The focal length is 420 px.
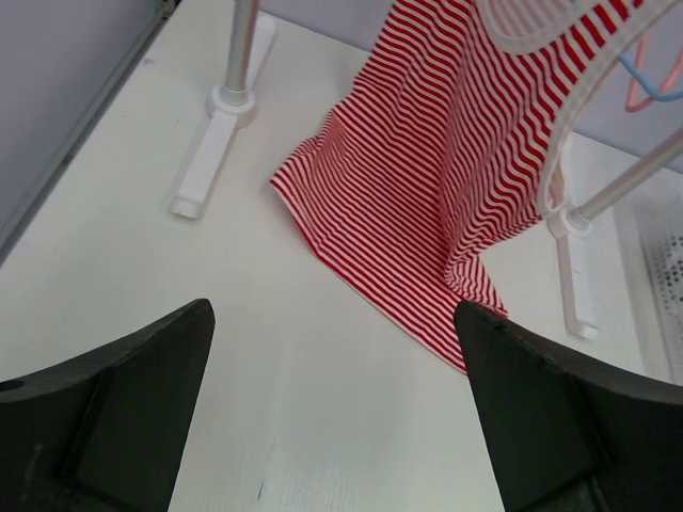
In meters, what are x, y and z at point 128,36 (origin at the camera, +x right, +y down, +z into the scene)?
(-0.298, -0.311, 0.572)

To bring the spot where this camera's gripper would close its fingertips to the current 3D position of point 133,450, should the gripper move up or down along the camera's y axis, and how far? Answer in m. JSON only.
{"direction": "down", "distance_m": 0.025}

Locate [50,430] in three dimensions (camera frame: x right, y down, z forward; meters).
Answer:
(-0.048, 0.028, 0.067)

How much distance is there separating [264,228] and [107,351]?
389 millimetres

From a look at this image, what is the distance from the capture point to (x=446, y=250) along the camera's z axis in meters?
0.53

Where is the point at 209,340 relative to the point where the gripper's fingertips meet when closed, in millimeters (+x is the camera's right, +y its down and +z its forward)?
(-45, 9, -3)

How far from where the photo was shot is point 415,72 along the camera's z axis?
1.656 ft

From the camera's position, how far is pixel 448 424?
434 mm

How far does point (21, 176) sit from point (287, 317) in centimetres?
32.1

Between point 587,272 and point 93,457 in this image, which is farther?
point 587,272

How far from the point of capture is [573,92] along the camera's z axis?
0.29 m

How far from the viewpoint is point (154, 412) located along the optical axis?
0.343 feet

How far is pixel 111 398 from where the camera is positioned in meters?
0.09

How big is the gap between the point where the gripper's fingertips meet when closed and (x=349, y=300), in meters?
0.32

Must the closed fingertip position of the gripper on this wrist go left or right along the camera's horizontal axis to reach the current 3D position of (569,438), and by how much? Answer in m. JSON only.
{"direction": "right", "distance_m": 0.046}

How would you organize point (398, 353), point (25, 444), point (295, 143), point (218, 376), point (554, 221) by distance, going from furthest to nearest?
point (554, 221) > point (295, 143) > point (398, 353) > point (218, 376) > point (25, 444)

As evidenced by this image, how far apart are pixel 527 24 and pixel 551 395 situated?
348mm

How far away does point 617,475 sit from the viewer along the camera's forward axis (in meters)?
0.07

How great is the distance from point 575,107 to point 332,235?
0.917 feet

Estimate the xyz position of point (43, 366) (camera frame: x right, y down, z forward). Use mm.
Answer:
(-259, 92, 355)

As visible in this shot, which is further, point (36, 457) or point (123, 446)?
point (123, 446)

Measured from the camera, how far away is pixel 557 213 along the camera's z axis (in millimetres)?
614

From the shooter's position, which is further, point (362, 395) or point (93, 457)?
point (362, 395)

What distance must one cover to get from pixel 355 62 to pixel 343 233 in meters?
0.34

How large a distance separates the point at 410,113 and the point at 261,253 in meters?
0.26

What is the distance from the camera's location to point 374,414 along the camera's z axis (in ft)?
1.37

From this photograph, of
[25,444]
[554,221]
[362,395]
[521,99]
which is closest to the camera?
[25,444]
